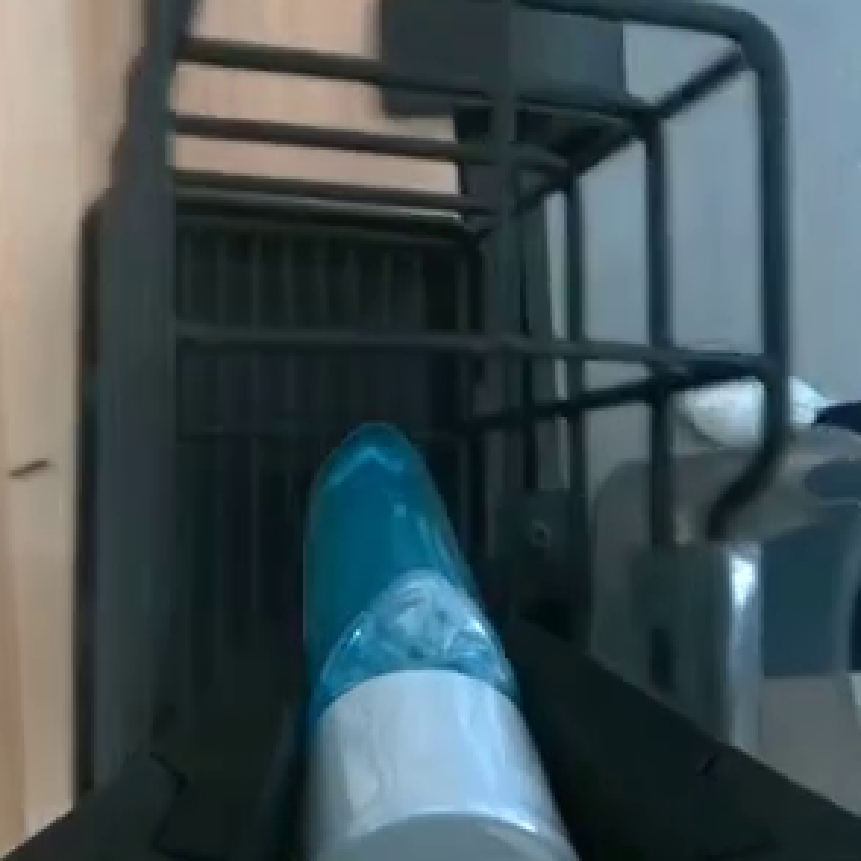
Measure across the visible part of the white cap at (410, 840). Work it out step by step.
Actual span ≈ 2.0 cm
Edge pixels: (307, 840), (565, 840)
Span in the image = 565 - 307 = 258 px
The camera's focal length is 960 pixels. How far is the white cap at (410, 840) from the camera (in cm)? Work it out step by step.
Depth = focal length × actual span / span in the image = 960 × 2.0 / 258 = 7.4 cm
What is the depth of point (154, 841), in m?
0.060
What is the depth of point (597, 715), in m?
0.082
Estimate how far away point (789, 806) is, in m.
0.064
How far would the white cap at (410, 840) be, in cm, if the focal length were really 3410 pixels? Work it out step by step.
Depth = focal length × actual span / span in the image = 3410 × 2.0 / 258 = 26.4 cm
